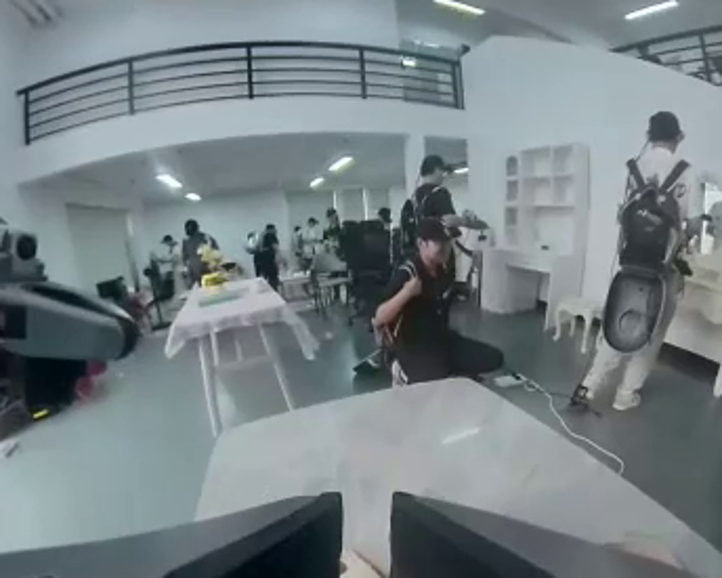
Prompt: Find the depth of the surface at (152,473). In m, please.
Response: 1.366m

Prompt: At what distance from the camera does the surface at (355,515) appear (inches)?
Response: 15.2in

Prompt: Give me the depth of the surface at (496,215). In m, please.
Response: 3.835m

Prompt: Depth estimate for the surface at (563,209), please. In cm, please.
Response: 291.3cm

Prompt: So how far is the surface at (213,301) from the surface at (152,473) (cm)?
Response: 104.1cm

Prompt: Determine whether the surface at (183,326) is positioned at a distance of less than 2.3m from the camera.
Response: Yes

